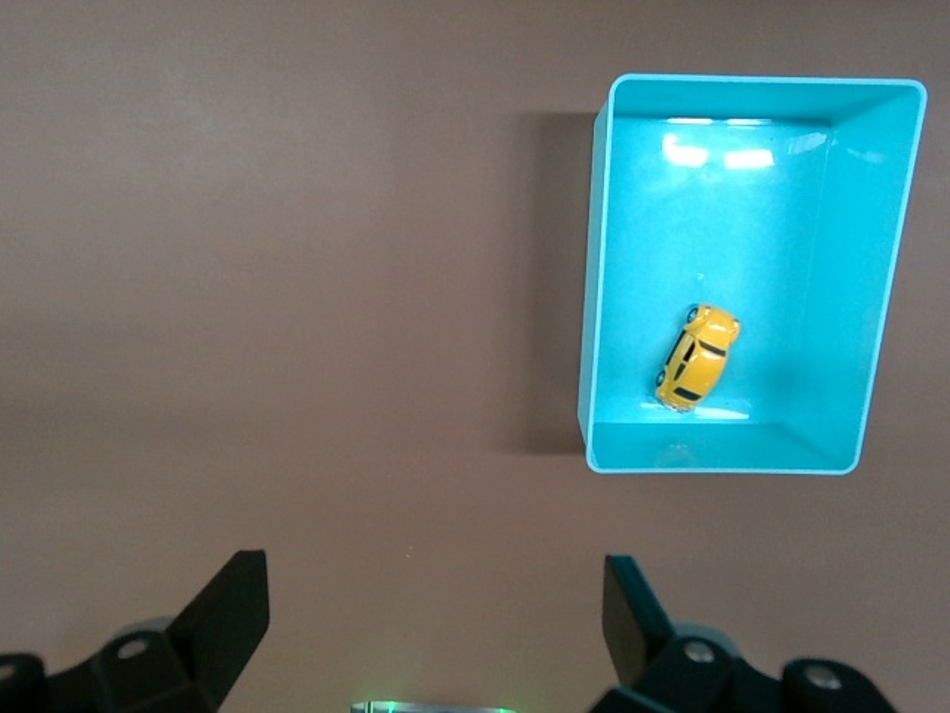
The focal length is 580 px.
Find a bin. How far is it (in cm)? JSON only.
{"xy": [594, 268], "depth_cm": 49.0}
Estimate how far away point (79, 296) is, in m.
0.558
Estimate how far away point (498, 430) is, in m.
0.596
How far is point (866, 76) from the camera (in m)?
0.523
